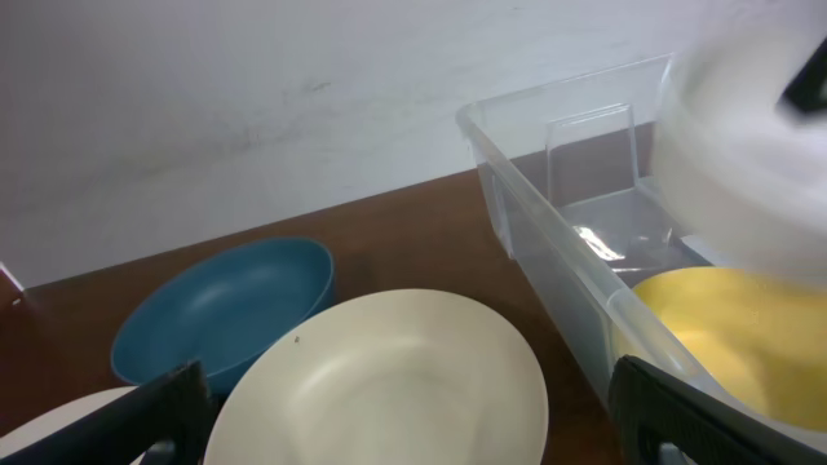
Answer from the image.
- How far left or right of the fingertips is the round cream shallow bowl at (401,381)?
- 1.0 centimeters left
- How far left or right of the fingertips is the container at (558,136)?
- 15.0 centimeters right
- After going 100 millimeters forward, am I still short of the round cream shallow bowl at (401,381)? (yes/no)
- yes
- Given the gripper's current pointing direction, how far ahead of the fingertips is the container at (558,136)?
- approximately 37.0 centimeters
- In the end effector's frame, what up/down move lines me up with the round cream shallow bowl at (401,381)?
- 16.5 centimeters down
